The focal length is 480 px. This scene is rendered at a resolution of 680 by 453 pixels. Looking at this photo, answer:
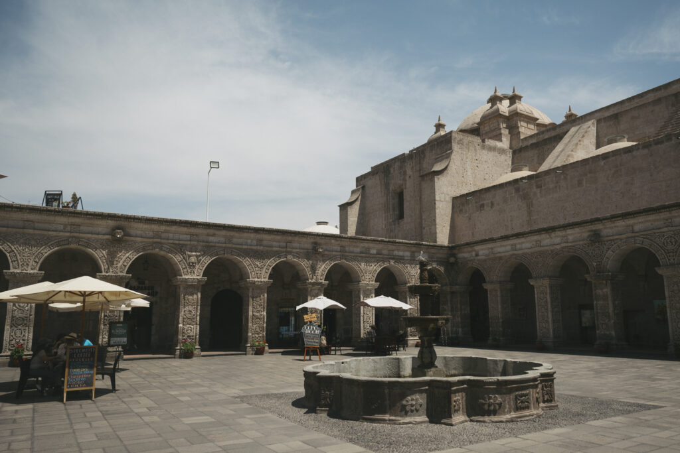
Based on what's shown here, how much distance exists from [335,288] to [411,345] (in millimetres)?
5029

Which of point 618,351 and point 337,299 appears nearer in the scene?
point 618,351

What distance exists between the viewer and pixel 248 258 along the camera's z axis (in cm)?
1933

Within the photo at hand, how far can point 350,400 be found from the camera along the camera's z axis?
7590 millimetres

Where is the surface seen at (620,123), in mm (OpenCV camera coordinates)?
(15005, -5505, 25828)

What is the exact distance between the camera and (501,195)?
83.6 feet

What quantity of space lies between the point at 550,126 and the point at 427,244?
55.5 feet

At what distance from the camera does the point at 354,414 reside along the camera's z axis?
750cm

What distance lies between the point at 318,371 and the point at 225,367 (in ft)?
23.1

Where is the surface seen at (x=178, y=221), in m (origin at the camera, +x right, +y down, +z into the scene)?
(-5.97, -0.20, 17.91)

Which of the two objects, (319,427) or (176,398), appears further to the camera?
(176,398)

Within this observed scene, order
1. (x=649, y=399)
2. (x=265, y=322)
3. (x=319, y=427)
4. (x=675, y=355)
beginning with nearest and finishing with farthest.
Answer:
(x=319, y=427) → (x=649, y=399) → (x=675, y=355) → (x=265, y=322)

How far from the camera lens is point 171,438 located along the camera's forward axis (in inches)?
252

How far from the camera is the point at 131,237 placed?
17.2 m

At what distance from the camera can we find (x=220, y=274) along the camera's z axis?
879 inches

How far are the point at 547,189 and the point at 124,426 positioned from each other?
21477mm

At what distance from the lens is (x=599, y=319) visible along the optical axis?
59.6ft

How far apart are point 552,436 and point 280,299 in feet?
60.9

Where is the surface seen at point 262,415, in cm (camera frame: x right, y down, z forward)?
(-125, 306, 782)

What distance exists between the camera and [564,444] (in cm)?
596

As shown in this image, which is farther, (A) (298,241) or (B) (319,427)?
(A) (298,241)

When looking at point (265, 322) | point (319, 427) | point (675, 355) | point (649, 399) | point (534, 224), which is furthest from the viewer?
point (534, 224)

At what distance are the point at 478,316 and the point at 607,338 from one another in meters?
9.07
